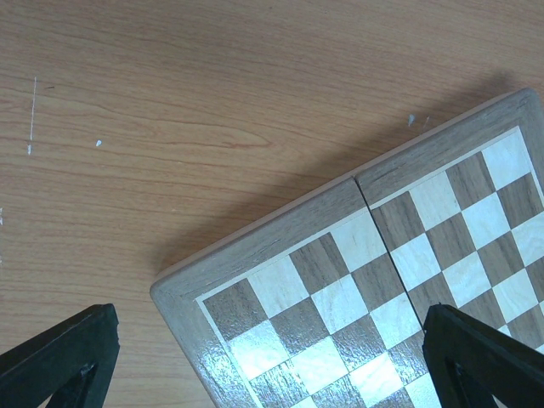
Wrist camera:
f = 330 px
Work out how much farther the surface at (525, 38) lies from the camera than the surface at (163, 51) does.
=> 1.5 inches
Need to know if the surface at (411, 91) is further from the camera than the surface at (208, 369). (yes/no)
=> yes
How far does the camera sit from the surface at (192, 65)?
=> 8.3 inches
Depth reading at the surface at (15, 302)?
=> 8.1 inches
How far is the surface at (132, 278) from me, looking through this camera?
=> 8.5 inches
